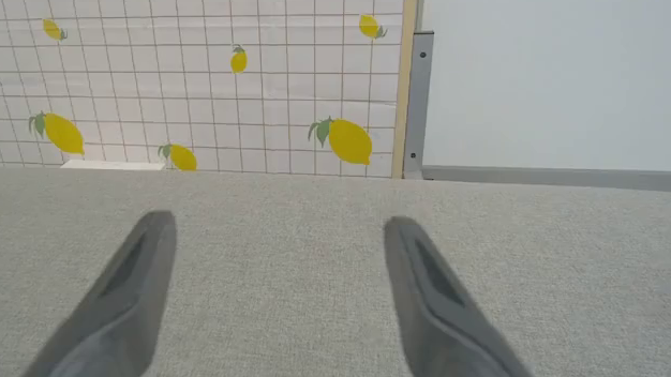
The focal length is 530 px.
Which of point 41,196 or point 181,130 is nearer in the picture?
point 41,196

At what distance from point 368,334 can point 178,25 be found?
0.792m

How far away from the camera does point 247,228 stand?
404mm

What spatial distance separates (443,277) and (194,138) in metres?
0.988

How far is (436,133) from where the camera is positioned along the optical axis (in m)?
1.181

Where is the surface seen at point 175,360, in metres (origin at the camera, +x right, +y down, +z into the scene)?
(-0.086, 0.094, 0.281)

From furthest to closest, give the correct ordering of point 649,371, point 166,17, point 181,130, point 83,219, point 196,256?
1. point 181,130
2. point 166,17
3. point 83,219
4. point 196,256
5. point 649,371

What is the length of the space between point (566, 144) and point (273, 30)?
0.661 metres

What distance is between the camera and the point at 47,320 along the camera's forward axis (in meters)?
0.300

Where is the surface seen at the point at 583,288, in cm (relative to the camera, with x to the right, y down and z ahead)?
(15.2, 6.2, 35.3)

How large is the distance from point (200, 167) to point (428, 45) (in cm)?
49.8

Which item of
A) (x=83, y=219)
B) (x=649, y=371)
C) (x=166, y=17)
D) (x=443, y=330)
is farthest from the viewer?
(x=166, y=17)

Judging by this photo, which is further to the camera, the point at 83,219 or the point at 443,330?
the point at 83,219

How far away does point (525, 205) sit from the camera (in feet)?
1.514

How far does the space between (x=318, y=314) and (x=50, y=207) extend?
26.6cm

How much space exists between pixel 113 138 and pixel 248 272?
80.9 centimetres

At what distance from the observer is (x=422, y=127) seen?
1063 millimetres

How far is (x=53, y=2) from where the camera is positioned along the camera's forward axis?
0.918 meters

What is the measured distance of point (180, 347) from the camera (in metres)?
0.289

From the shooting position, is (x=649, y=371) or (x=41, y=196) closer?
(x=649, y=371)

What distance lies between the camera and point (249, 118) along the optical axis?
100.3 cm

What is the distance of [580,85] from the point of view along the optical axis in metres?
1.119

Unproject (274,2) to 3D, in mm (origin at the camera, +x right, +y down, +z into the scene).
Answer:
(-104, -321, 906)
